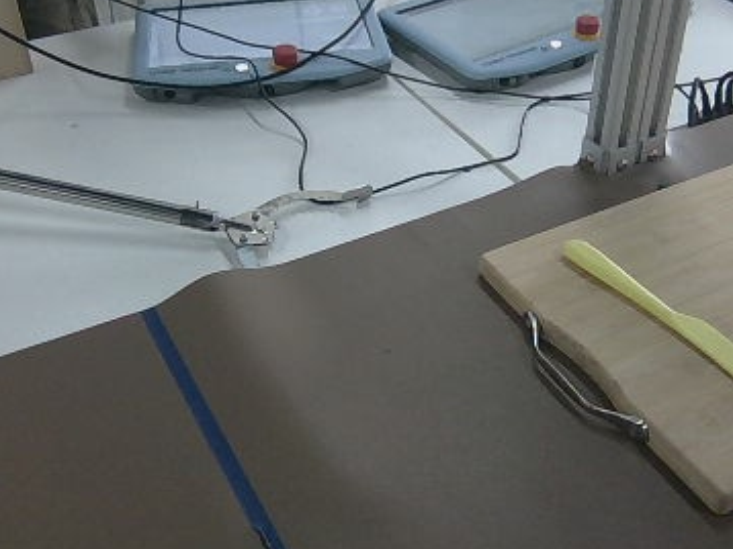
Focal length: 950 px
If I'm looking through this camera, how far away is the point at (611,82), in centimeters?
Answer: The depth is 70.4 centimeters.
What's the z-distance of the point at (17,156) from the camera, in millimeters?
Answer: I'd say 991 millimeters.
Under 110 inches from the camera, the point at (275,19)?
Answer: Yep
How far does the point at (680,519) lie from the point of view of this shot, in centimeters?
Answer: Depth: 50.2 centimeters.
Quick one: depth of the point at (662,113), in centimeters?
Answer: About 73.6 centimeters from the camera.
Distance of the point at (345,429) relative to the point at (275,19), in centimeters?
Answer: 73.0 centimeters or so.
